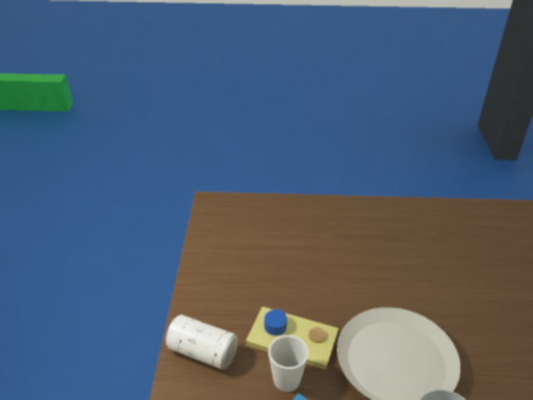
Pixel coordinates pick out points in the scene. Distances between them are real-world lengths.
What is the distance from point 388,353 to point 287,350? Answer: around 20.1cm
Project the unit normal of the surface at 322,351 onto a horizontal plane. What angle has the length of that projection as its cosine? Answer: around 90 degrees
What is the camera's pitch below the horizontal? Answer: around 38 degrees
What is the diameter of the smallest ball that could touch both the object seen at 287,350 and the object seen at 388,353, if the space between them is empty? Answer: around 7.0cm
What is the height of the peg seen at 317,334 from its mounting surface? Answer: around 0.6cm
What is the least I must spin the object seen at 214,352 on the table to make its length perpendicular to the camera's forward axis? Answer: around 23 degrees
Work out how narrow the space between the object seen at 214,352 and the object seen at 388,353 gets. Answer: around 18.7cm
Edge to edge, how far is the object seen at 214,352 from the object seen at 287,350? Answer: around 7.6cm
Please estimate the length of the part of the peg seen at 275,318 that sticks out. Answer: around 2.5cm
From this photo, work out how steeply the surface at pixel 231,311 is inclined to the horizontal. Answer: around 0 degrees
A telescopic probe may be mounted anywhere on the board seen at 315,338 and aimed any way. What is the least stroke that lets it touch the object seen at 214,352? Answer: around 2.2cm
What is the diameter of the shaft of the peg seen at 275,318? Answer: around 4.5cm
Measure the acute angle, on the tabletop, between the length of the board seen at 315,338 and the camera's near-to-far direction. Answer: around 70 degrees
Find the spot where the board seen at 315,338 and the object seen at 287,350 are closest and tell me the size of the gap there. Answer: around 1.9cm
